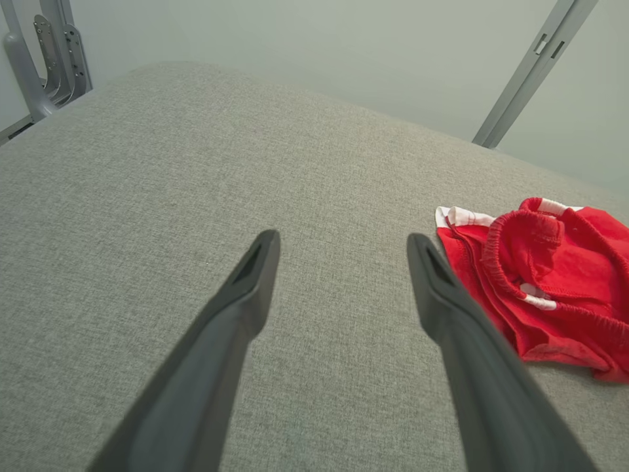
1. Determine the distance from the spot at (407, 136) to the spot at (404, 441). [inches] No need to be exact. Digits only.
13
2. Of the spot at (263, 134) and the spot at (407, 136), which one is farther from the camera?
spot at (407, 136)
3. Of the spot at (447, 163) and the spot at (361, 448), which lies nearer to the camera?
spot at (361, 448)
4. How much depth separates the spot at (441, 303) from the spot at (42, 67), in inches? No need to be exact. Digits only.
21
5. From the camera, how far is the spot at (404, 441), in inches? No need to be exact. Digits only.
7
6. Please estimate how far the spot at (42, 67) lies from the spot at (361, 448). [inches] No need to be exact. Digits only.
33
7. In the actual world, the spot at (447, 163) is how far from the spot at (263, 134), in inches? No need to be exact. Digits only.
8
